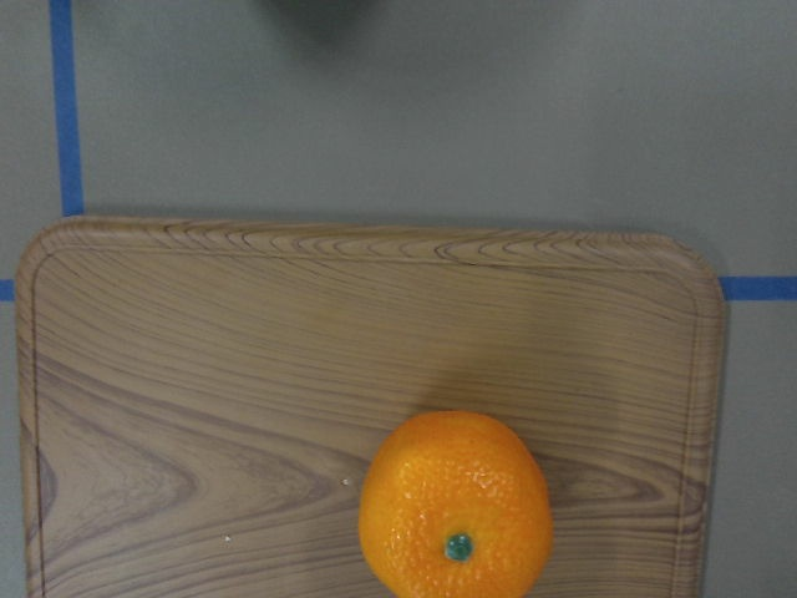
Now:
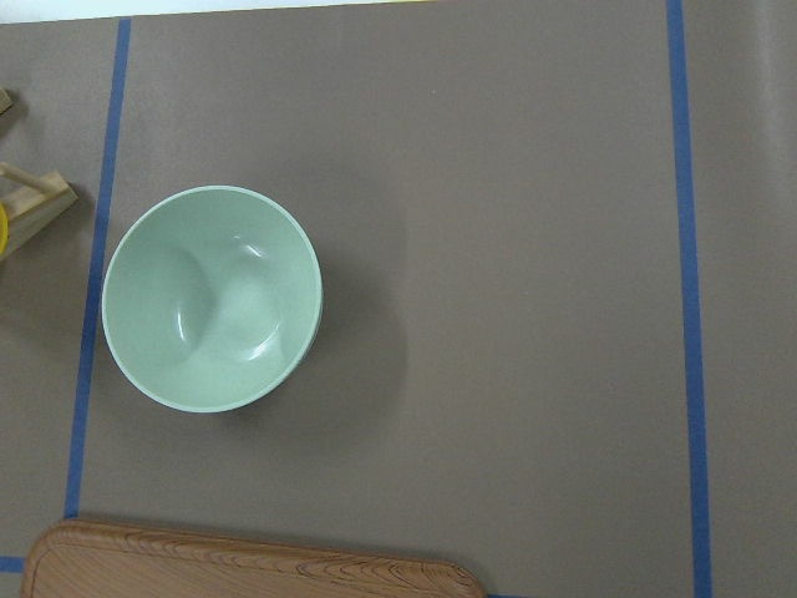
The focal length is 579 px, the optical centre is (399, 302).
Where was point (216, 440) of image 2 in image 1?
[285, 81]
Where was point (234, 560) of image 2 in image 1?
[338, 247]
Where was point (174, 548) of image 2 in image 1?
[244, 238]
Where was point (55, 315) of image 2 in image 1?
out of view
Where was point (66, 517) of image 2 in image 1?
[67, 214]
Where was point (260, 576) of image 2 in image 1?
[381, 266]
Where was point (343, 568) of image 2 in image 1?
[506, 246]
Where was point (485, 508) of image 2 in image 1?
[713, 153]
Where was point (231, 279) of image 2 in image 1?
out of view
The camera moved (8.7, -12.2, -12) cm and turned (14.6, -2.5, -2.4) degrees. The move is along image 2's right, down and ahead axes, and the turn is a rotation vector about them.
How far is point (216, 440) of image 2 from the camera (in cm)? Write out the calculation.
Match in image 1: (285, 81)
Lens distortion: small
Corrected for the turn = (285, 81) rotated by (-14.6, 2.5, 2.4) degrees = (323, 235)
Parallax in y = 235 − 440 = -205 px
Pixels from centre = 235 − 302 = -67 px
Depth = (focal length × move down − pixels from centre × move ahead) ÷ parallax = (579 × (-12.2) − (-67) × (-12)) ÷ (-205) = (-7063.8 − 804) ÷ (-205) = -7867.8 ÷ (-205) = 38.4 cm
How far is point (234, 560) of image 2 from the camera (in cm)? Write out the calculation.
Match in image 1: (338, 247)
Lens distortion: small
Corrected for the turn = (338, 247) rotated by (-14.6, 2.5, 2.4) degrees = (362, 393)
Parallax in y = 393 − 560 = -167 px
Pixels from centre = 393 − 302 = 91 px
Depth = (focal length × move down − pixels from centre × move ahead) ÷ parallax = (579 × (-12.2) − 91 × (-12)) ÷ (-167) = (-7063.8 − (-1092)) ÷ (-167) = -5971.8 ÷ (-167) = 35.8 cm
